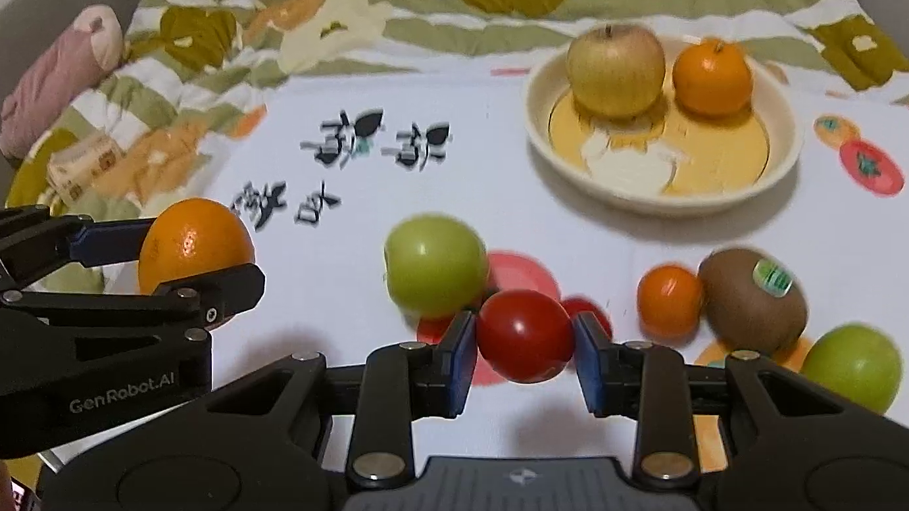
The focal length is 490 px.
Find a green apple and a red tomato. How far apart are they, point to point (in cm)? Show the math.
Green apple: at (435, 263), depth ≈ 23.5 cm
Red tomato: at (525, 342), depth ≈ 13.0 cm
Gap across the image ≈ 4.4 cm
Depth gap = 23.5 - 13.0 = 10.5 cm
Distance = √(gap across the image² + depth gap²) = √(4.4² + 10.5²) = 11.4 cm
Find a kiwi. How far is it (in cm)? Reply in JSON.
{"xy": [754, 306], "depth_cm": 21.0}
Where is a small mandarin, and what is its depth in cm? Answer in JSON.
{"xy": [670, 298], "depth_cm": 22.5}
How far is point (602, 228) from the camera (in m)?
0.294
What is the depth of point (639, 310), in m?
0.234
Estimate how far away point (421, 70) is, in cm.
80.6
